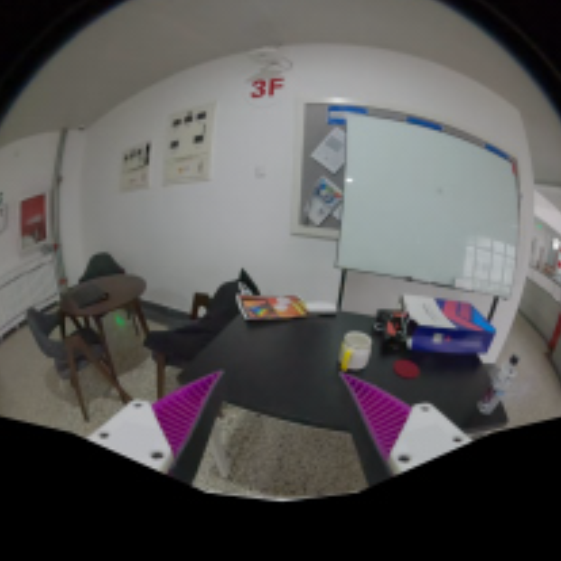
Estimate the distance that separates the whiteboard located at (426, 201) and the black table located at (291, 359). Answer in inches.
about 41.3 in

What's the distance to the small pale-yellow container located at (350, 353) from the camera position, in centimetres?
about 59.5 cm

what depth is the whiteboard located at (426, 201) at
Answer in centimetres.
about 102.9 cm

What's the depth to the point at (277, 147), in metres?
about 1.539 m

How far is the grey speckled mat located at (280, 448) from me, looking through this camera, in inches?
about 42.9 in

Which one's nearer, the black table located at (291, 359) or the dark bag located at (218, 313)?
the black table

